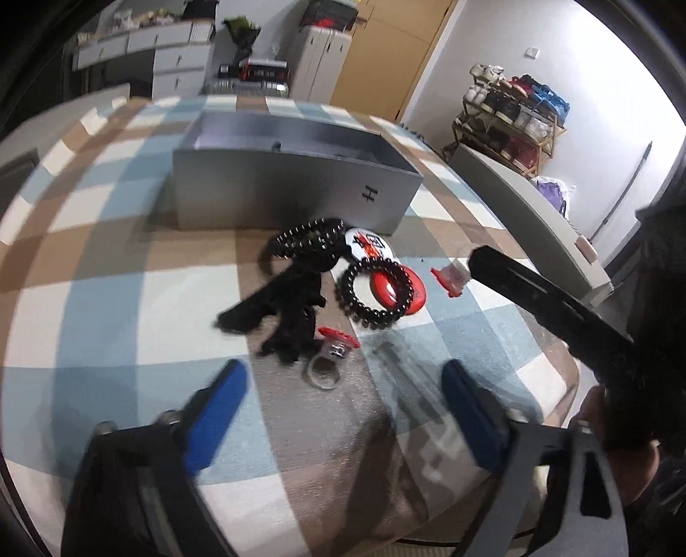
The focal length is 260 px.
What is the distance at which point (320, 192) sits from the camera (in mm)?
174

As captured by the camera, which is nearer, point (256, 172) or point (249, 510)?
point (249, 510)

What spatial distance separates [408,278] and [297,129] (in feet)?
0.562

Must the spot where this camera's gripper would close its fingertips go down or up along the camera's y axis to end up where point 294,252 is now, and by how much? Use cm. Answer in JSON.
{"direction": "up", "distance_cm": 5.9}

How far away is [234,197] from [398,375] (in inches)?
6.04

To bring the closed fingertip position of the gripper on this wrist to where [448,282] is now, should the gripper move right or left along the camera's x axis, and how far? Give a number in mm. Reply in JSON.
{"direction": "right", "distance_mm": 55}

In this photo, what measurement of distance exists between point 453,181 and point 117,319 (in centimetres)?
49.4

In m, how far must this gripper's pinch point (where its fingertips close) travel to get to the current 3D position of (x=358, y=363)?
0.018

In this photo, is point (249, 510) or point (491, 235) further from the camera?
point (491, 235)

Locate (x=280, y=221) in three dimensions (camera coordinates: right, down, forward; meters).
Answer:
(-0.047, -0.053, 0.185)

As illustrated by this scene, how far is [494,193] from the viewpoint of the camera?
431 mm

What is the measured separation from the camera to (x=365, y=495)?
10.0 centimetres

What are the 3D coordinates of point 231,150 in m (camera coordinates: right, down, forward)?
(-0.066, -0.084, 0.129)

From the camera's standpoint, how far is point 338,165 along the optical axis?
16.0 centimetres

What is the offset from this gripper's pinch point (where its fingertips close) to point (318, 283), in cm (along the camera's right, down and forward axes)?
(-1.5, -4.0, 2.5)

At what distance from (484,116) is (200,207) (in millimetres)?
1852

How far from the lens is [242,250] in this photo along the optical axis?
169 mm

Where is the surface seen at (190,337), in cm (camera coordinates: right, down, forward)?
(-8.2, 2.4, 12.2)

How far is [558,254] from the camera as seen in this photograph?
0.327 meters

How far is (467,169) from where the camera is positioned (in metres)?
0.486

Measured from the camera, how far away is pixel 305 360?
13.7 centimetres

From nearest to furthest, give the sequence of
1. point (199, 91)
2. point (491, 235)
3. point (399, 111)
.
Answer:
point (491, 235)
point (199, 91)
point (399, 111)

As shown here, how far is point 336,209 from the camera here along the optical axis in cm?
19.1

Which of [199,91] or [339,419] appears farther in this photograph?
[199,91]

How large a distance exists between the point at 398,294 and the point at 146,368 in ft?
0.532

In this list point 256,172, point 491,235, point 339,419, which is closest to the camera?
point 339,419
